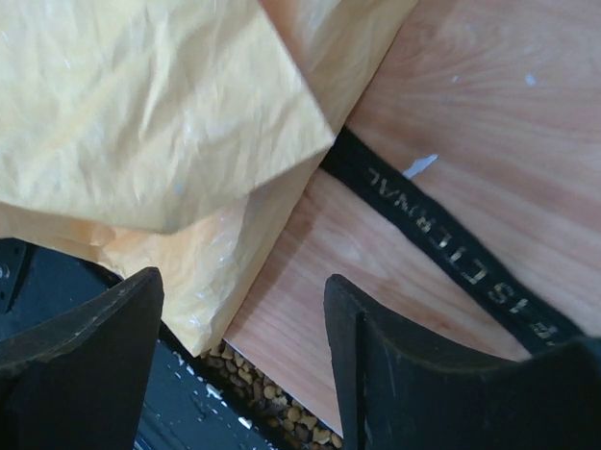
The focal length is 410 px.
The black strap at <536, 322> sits 101 mm from the gripper's fingertips.
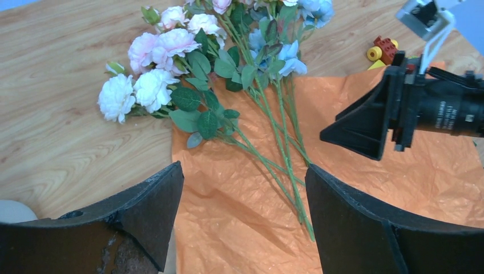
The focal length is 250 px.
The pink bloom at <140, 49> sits 329 mm from the gripper's fingertips.
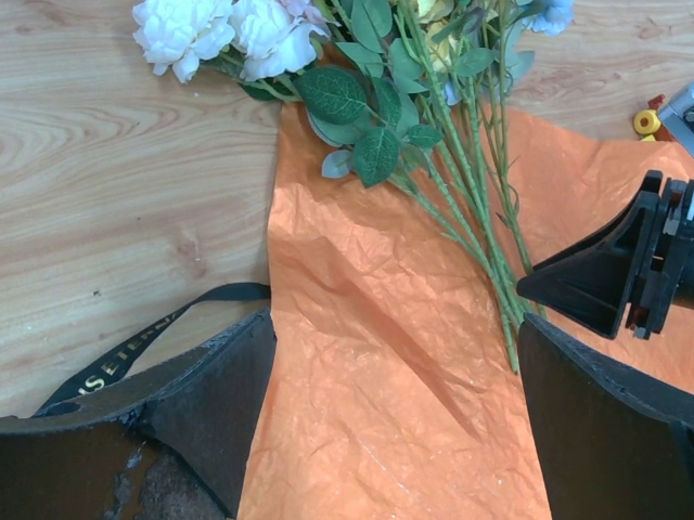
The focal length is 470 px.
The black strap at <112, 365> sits 200 mm from the gripper's fingertips.
